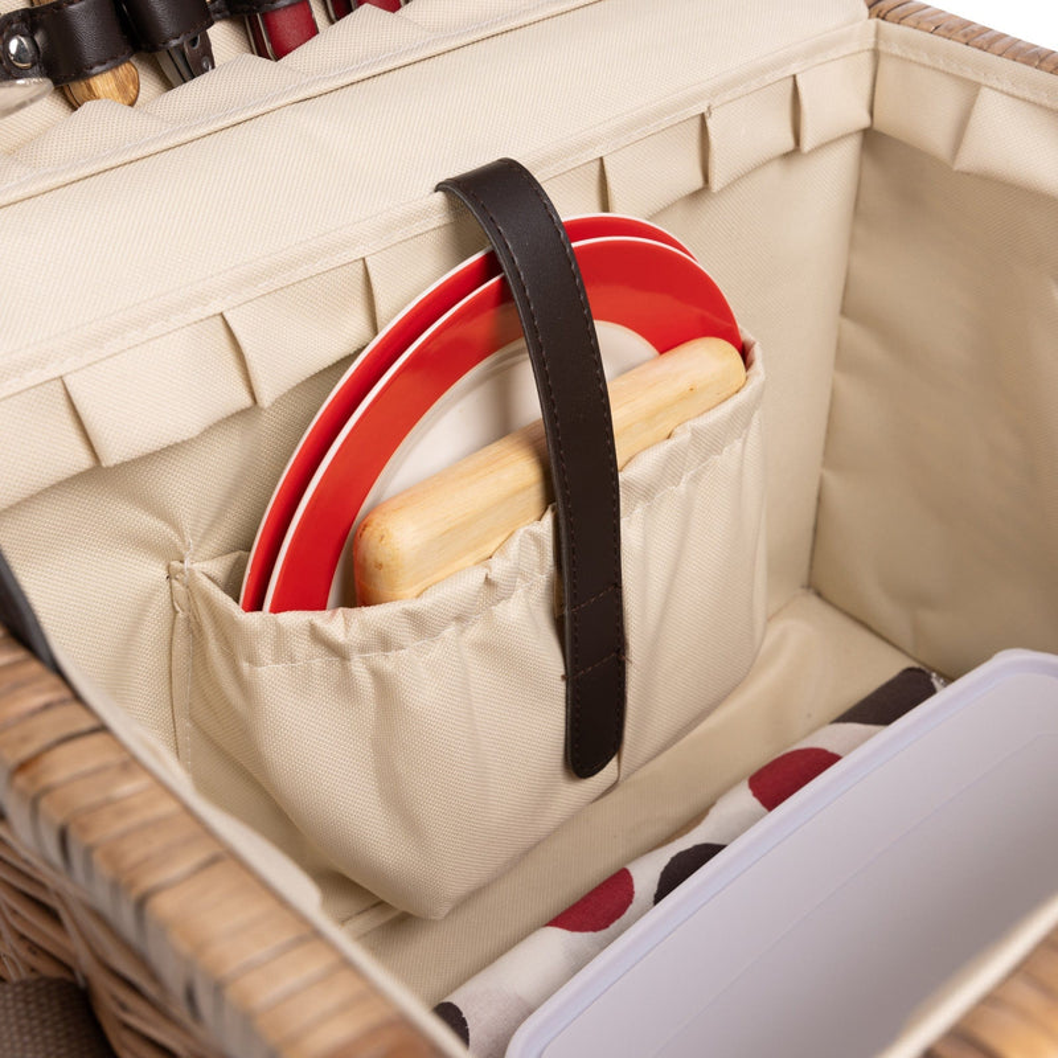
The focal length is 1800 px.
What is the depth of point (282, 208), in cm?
55.6
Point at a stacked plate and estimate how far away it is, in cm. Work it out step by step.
Position in the image: (458, 393)
Edge pixels: (240, 599), (672, 238)
Apparent size = sqrt((672 - 240)^2 + (599 - 238)^2) = 563 px
Actual size ≈ 18.3 cm
Distance from the camera = focal length * actual size / apparent size = 1800 * 18.3 / 563 = 58.5 cm
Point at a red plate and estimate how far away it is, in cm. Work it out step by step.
Position in the image: (458, 349)
Edge pixels: (263, 607), (676, 250)
Apparent size = sqrt((676 - 263)^2 + (607 - 250)^2) = 546 px
Actual size ≈ 17.6 cm
Distance from the camera = focal length * actual size / apparent size = 1800 * 17.6 / 546 = 58.0 cm
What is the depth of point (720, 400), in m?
0.649
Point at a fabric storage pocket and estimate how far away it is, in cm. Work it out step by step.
Position in the image: (476, 677)
Edge pixels: (217, 794), (762, 545)
Apparent size = sqrt((762 - 217)^2 + (794 - 545)^2) = 599 px
Actual size ≈ 20.8 cm
Distance from the camera = focal length * actual size / apparent size = 1800 * 20.8 / 599 = 62.5 cm
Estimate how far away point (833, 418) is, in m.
0.818
